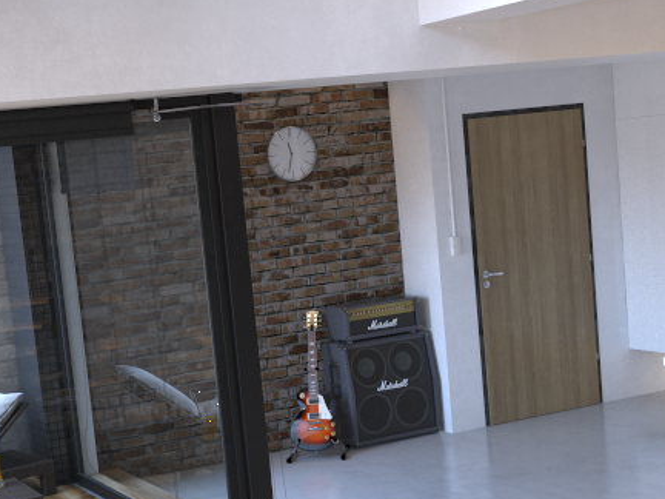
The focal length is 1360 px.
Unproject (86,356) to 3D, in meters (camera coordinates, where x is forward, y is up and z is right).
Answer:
(5.53, -0.44, -1.01)

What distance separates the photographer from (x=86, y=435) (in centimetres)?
554

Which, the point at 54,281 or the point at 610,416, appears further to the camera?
the point at 610,416

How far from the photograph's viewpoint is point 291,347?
30.2ft

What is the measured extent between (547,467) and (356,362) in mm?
1558

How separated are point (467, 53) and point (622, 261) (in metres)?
4.77

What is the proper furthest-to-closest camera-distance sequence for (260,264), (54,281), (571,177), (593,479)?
(571,177) > (260,264) > (593,479) > (54,281)

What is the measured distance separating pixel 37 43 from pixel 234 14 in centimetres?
75

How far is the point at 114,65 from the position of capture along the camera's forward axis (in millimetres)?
4803

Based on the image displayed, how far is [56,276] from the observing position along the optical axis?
5484 millimetres

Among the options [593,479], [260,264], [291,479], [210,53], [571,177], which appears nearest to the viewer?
[210,53]

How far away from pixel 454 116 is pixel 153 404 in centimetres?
423

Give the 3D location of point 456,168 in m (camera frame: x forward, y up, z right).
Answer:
(9.25, 0.53, 0.82)

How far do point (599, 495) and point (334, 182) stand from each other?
298 centimetres

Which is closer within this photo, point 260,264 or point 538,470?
point 538,470

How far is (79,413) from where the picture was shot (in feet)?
18.1

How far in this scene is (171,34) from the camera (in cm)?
490

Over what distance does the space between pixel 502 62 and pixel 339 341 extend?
394 cm

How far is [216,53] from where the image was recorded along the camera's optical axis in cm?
499

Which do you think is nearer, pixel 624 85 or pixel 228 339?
pixel 228 339

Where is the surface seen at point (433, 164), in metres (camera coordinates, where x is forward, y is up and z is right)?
(9.15, 0.56, 0.66)

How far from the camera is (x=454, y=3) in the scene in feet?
17.0

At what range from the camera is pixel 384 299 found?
9323mm
